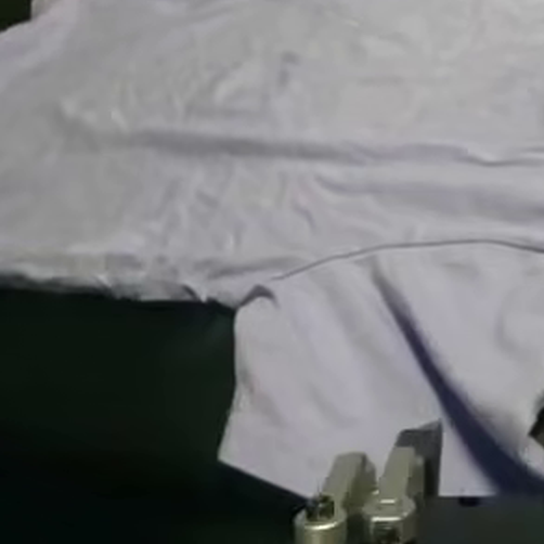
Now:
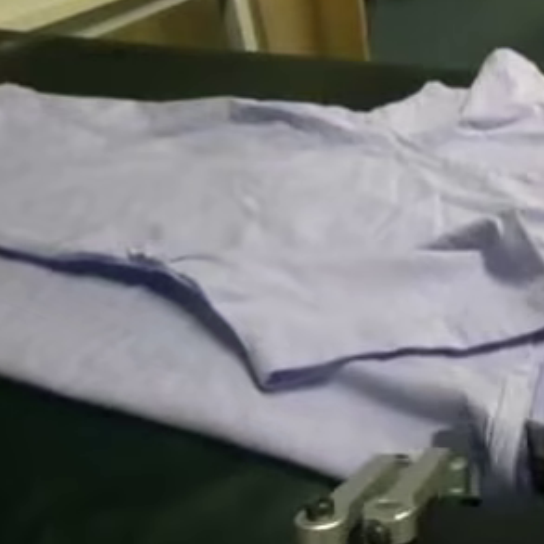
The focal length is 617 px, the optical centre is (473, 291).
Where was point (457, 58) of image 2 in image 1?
out of view
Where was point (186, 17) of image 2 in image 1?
out of view
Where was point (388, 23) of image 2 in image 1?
out of view
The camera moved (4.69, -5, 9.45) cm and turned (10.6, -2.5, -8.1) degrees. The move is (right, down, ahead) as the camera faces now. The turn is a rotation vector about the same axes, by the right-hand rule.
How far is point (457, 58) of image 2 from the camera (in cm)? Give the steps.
Same point in image 1: out of view, so can't triangulate
Depth: about 285.9 cm
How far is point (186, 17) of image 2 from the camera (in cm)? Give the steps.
Same point in image 1: out of view, so can't triangulate
Depth: about 202.8 cm
